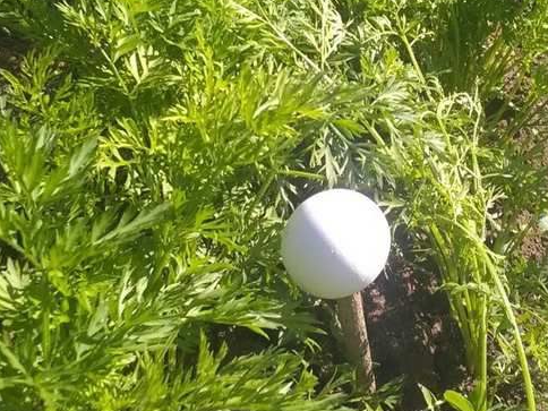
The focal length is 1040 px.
Q1. distance from camera to the point at (215, 159), in cm? No need to be exact.
A1. 66 cm.

Q2. From where this photo was taken, how far away is the wooden stick in soil at (357, 339), in cm? No need to be exact.
A2. 74 cm.

Q3. Can you measure the wooden stick in soil at (357, 339) to the white sphere on stake at (340, 260), in cm? No need to be exact.
A3. 13 cm.

